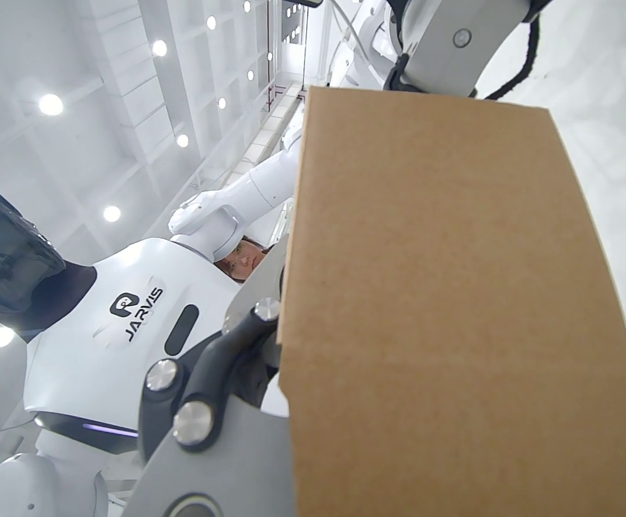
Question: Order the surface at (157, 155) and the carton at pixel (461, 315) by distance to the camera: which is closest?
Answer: carton at pixel (461, 315)

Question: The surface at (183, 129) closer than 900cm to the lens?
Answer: yes

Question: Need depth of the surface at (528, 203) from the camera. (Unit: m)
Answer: 0.073

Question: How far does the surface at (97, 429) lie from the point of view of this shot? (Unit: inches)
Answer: 12.8

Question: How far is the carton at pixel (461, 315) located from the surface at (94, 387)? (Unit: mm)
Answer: 409

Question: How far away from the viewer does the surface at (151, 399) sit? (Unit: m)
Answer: 0.067

